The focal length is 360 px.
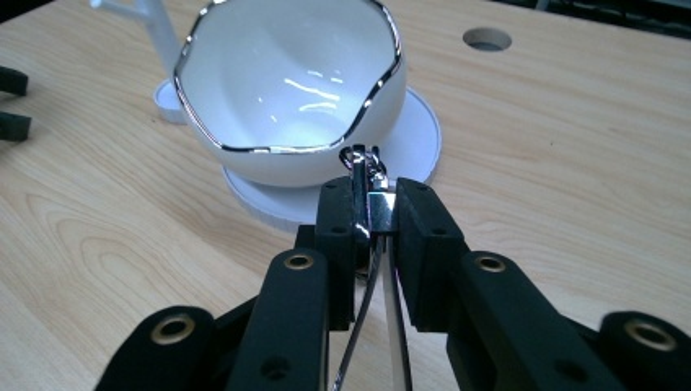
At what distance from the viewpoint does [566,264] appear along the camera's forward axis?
0.21 meters

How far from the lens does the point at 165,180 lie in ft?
0.89

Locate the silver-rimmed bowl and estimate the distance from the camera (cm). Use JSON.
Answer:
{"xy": [286, 90], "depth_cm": 26.1}

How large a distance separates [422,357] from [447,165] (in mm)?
139

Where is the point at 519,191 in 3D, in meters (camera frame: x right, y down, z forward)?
(0.121, -0.003, 0.246)

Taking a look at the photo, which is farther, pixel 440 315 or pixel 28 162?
pixel 28 162

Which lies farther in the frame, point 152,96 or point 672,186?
point 152,96

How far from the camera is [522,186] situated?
0.25 m

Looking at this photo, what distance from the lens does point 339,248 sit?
7.5 cm

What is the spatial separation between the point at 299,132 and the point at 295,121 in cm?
1.0

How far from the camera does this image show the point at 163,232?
242 mm

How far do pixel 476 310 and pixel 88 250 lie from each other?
26.2 cm

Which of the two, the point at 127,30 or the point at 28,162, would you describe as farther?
the point at 127,30

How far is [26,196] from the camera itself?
26.8 cm

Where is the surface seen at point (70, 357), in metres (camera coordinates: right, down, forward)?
(-0.150, 0.089, 0.193)

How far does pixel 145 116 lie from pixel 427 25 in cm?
30.4

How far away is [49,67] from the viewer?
0.38 m

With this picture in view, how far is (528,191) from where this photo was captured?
0.25m
